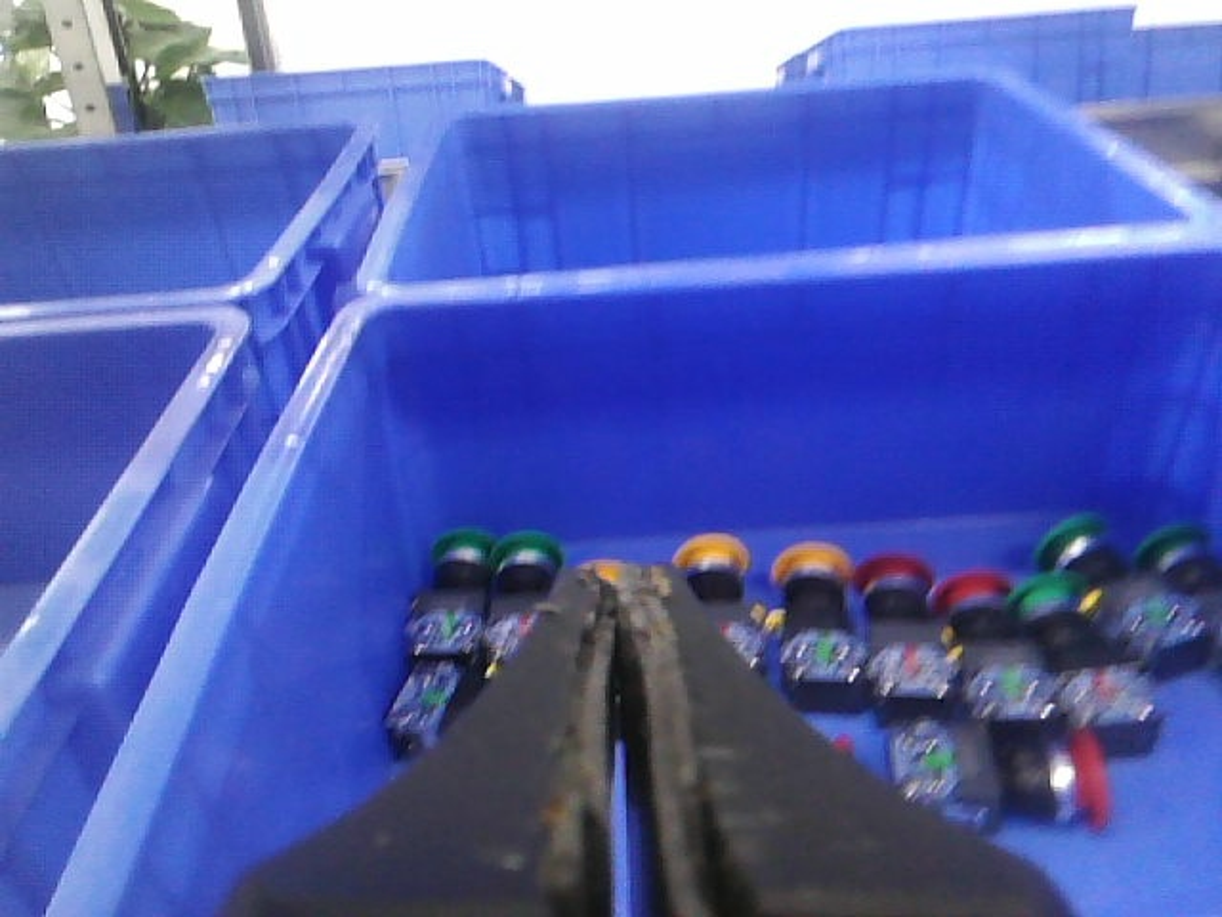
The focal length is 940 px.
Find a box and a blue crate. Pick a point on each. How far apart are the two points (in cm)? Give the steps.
Box: at (881, 176), depth ≈ 71.1 cm
Blue crate: at (252, 218), depth ≈ 71.0 cm
Gap in the image plane ≈ 47.2 cm
Depth gap = 71.1 − 71.0 = 0.1 cm
Distance = √(gap in the image plane² + depth gap²) = √(47.2² + 0.1²) = 47.2 cm
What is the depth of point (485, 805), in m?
0.066
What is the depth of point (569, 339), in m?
0.440
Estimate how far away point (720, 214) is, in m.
0.726
